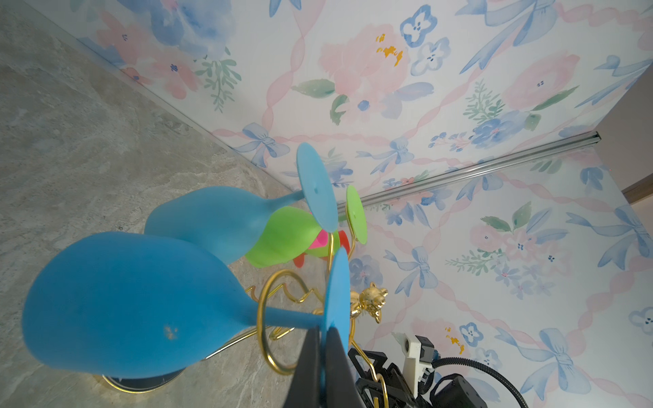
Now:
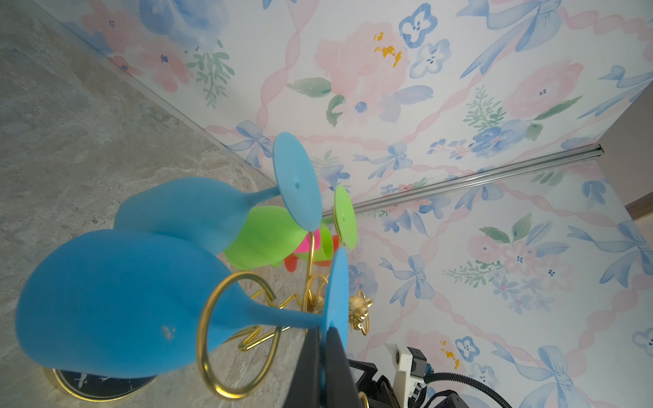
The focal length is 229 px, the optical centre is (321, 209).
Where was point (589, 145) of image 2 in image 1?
[587, 133]
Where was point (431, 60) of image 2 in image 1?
[431, 58]
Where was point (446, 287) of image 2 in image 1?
[450, 276]
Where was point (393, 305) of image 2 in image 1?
[398, 295]
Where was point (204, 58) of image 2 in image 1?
[213, 65]
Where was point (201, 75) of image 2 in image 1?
[209, 82]
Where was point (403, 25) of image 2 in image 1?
[404, 26]
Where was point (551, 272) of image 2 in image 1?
[551, 258]
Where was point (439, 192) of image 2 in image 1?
[440, 184]
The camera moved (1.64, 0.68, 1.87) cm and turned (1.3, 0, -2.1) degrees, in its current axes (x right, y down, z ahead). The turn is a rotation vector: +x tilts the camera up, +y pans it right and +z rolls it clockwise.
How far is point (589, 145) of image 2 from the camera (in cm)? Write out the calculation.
Match in image 1: (587, 133)
Lens distortion: small
Without the rotation = (587, 133) rotated by (-1.3, 0, 2.1) degrees = (588, 148)
Disparity in y = 148 - 145 = 3 px, too small to triangulate
Depth by eye ≈ 70.6 cm
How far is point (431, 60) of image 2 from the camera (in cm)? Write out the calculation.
Match in image 1: (431, 58)
Lens distortion: small, but non-square pixels can throw off triangulation
Depth by eye ≈ 43.5 cm
